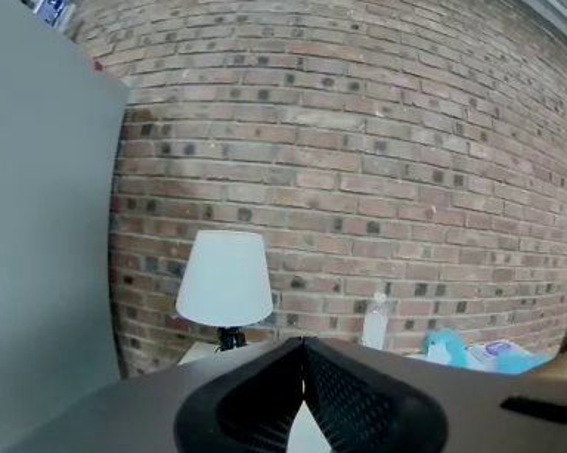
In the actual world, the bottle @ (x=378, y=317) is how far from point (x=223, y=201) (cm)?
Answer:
53
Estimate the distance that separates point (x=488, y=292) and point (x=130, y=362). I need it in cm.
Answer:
129
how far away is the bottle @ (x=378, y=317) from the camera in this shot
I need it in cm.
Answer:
56
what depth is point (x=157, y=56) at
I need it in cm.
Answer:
61
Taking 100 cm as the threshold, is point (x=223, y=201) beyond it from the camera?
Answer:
No.
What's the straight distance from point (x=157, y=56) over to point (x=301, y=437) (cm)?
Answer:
111
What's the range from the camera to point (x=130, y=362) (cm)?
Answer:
65
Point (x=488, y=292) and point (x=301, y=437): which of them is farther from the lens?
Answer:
point (x=488, y=292)
